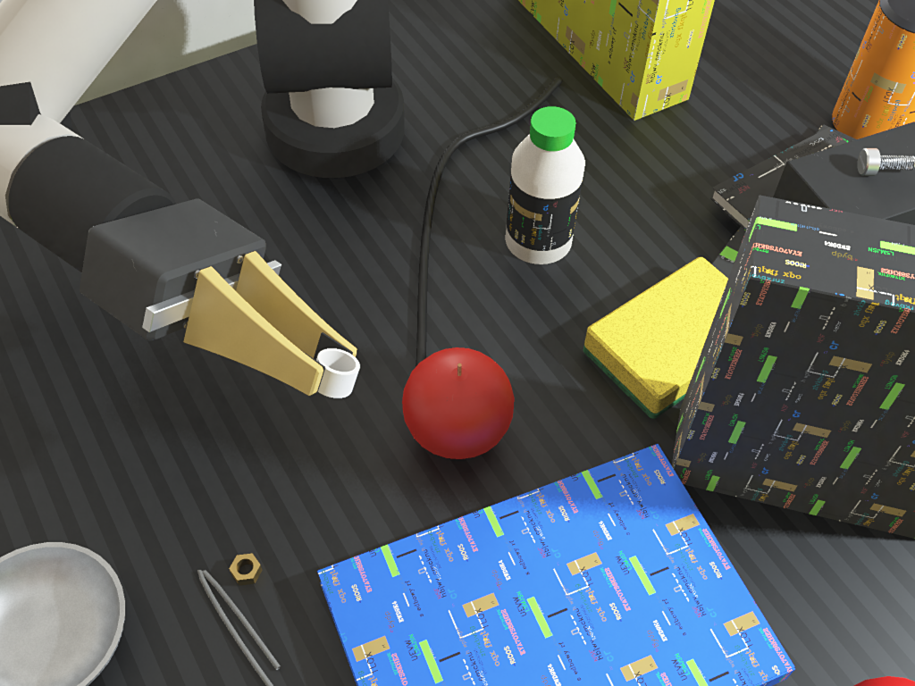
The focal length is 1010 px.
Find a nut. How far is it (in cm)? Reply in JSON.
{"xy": [242, 562], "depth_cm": 61.1}
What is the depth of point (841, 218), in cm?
51.1
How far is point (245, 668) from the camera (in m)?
0.578
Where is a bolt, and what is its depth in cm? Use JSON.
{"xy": [878, 162], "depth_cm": 69.7}
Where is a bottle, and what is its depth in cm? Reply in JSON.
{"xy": [544, 188], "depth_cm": 69.6}
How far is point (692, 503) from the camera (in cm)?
62.5
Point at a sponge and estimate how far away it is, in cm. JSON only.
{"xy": [658, 337], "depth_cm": 68.8}
